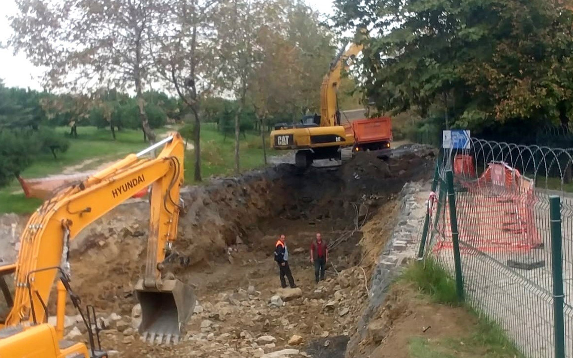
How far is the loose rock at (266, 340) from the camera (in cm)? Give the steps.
Edges: (256, 340), (276, 339)
Actual span ≈ 37.0 cm
Span in pixels = sqrt((276 - 256)^2 + (340 - 339)^2) = 20 px
Focal length ≈ 650 px
Depth = focal length * actual span / span in pixels = 650 * 37.0 / 20 = 1202.5 cm
